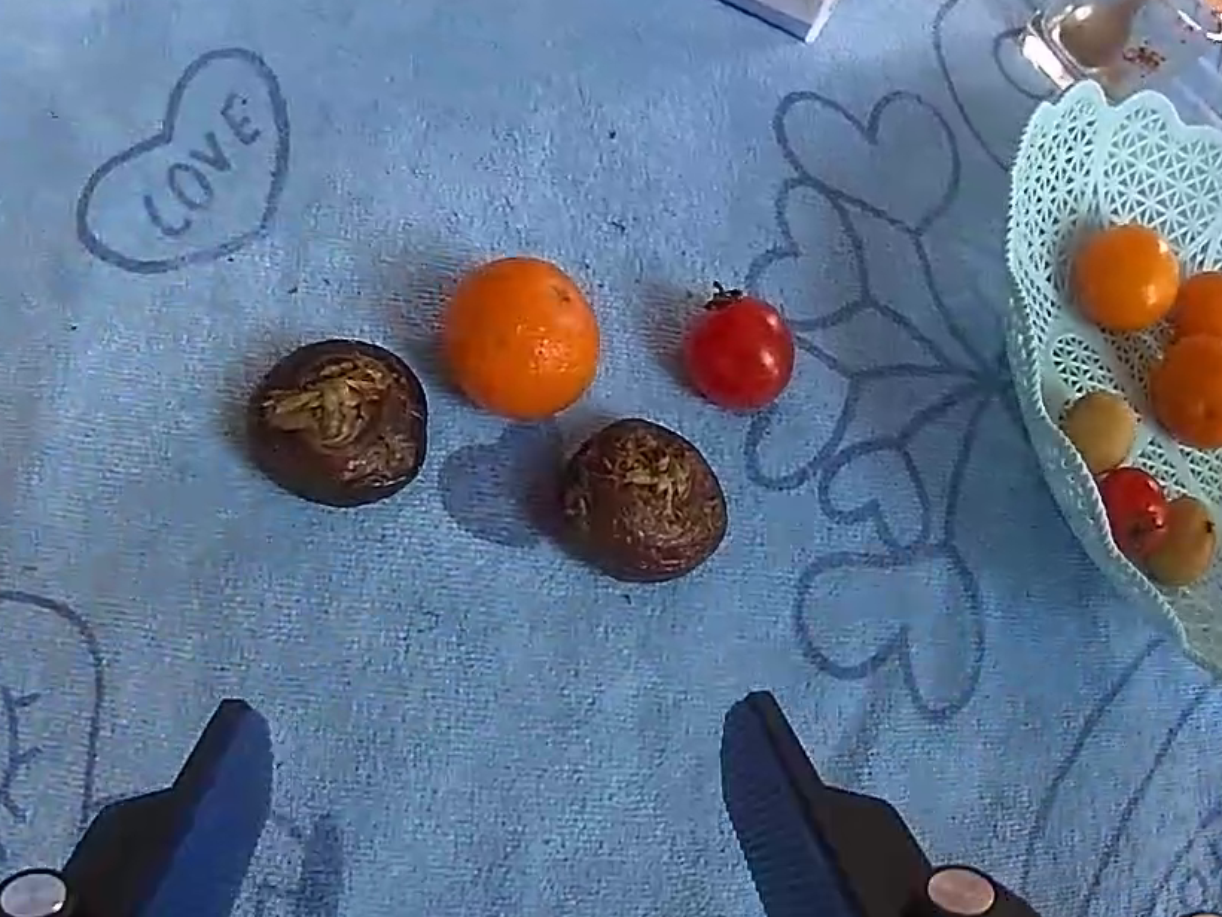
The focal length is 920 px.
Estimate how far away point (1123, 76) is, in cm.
28.9
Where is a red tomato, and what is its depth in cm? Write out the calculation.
Location: (740, 346)
Endpoints: (708, 397), (773, 308)
Size in the image = √((773 - 708)² + (397 - 308)²) = 110 px
True size ≈ 2.9 cm
Distance from the camera = focal length × true size / size in the image = 920 × 2.9 / 110 = 24.3 cm
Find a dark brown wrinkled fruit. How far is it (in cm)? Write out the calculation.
Location: (640, 493)
Endpoints: (582, 444), (701, 563)
Size in the image = √((701 - 582)² + (563 - 444)²) = 168 px
True size ≈ 4.0 cm
Distance from the camera = focal length × true size / size in the image = 920 × 4.0 / 168 = 21.9 cm
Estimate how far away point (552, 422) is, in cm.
23.5
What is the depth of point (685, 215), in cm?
26.1
